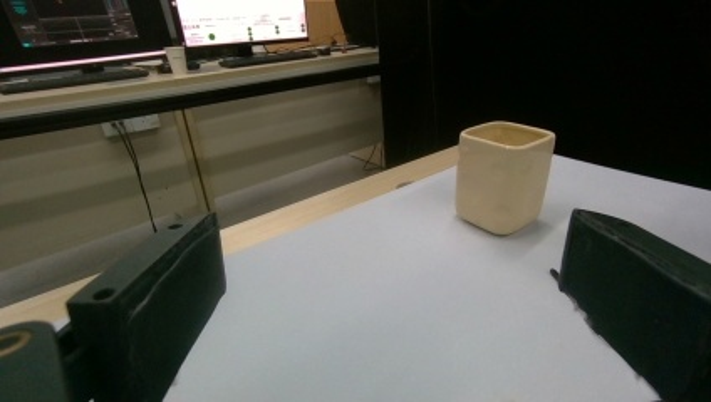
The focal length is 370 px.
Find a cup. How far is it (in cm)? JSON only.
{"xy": [505, 148], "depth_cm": 36.8}
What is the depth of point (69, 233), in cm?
121.6
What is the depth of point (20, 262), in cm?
116.0
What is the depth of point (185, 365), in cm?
28.1
